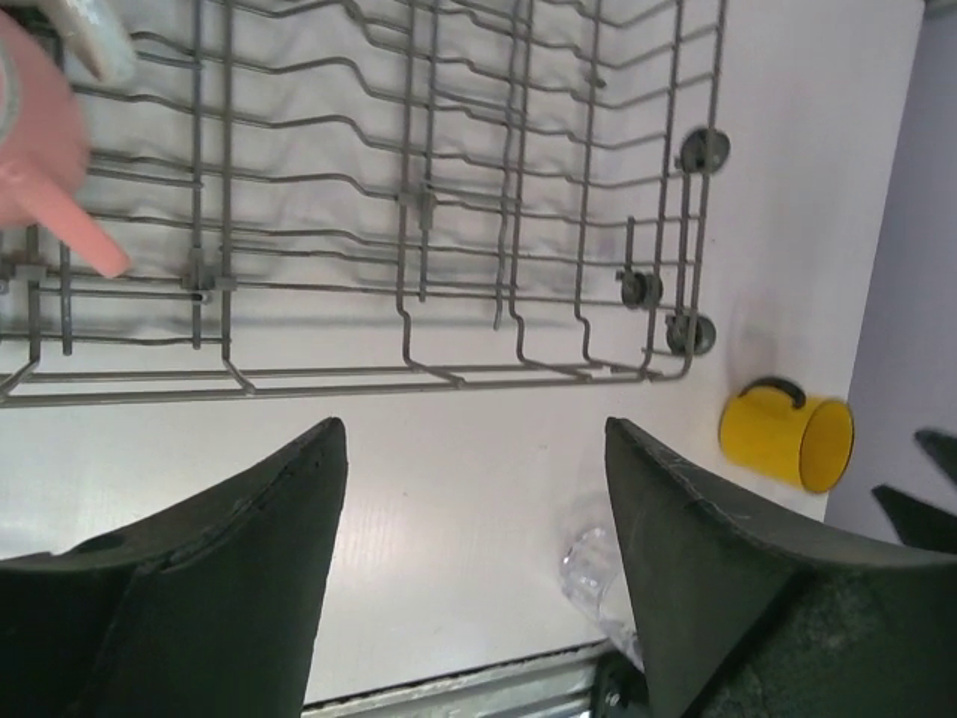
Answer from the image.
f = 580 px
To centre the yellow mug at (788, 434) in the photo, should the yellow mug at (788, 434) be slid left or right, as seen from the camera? left
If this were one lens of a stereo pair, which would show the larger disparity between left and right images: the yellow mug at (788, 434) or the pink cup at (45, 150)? the pink cup
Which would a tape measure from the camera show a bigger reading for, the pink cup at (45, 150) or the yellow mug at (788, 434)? the yellow mug
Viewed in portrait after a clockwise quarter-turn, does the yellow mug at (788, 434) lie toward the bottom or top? bottom
